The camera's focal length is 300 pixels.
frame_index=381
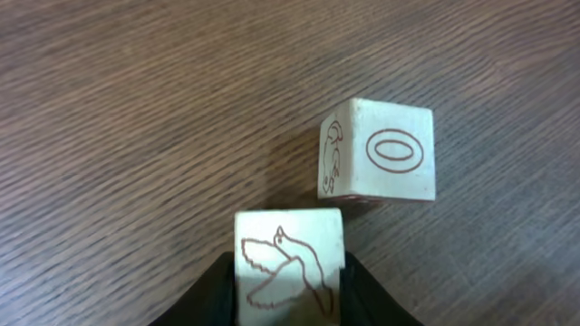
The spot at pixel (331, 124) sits ten centimetres from the camera.
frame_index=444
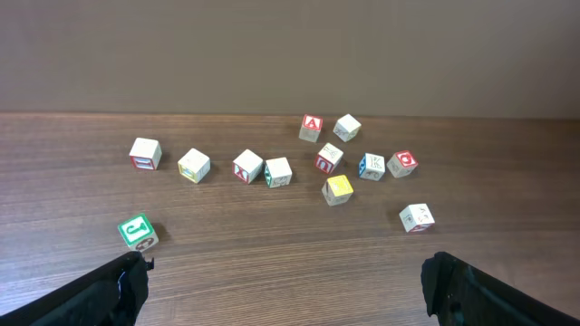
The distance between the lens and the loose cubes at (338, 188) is forty-one centimetres.
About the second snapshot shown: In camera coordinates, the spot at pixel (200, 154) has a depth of forty centimetres.
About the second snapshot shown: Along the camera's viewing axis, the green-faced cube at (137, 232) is thirty-three centimetres out.
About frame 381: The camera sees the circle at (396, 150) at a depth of nine centimetres.
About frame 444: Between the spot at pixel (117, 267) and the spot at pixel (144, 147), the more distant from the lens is the spot at pixel (144, 147).
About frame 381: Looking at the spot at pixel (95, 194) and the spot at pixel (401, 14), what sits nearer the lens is the spot at pixel (95, 194).
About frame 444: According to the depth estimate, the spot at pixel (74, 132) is forty-two centimetres from the camera.
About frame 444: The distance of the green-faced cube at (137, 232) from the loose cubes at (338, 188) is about twenty-five centimetres.
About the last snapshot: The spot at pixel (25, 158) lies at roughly thirty-eight centimetres from the camera.
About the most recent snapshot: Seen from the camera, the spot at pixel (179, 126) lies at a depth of forty-six centimetres.
